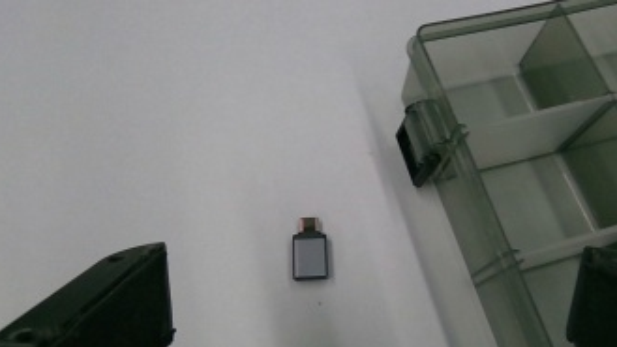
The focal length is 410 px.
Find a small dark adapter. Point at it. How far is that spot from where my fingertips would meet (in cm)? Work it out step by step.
Where the fingertips would meet: at (359, 248), depth ≈ 11.2 cm
Small dark adapter: at (310, 241), depth ≈ 17.1 cm
Forward = object depth − fingertip depth = 17.1 − 11.2 = 5.9 cm
Right of the fingertips ≈ -1.6 cm
Down from the fingertips ≈ 0.0 cm
Straight-line distance = √(forward² + right² + down²) = √(5.9² + (-1.6)² + 0.0²) = 6.1 cm
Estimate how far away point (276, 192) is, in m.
0.184
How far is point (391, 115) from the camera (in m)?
0.199
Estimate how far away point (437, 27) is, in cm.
16.2
